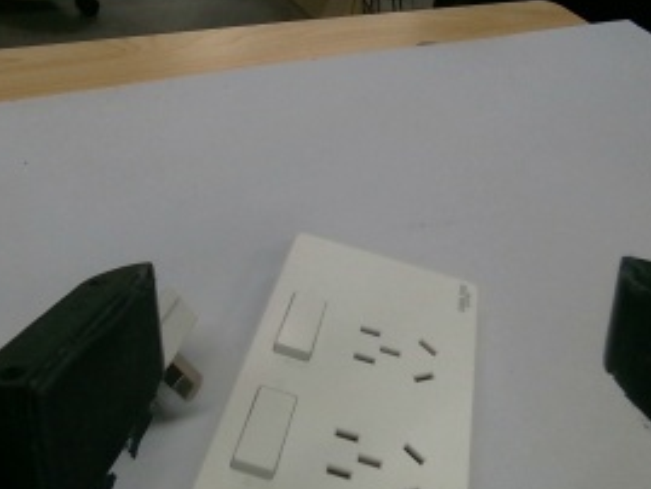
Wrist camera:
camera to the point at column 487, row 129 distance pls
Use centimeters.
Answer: 36.7 centimeters
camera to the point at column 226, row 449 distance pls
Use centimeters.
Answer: 16.3 centimeters
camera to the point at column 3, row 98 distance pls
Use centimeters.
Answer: 32.7 centimeters
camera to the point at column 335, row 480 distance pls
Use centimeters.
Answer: 16.3 centimeters
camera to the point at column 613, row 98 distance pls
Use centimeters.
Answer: 43.7 centimeters
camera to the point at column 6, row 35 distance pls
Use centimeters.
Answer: 141.7 centimeters
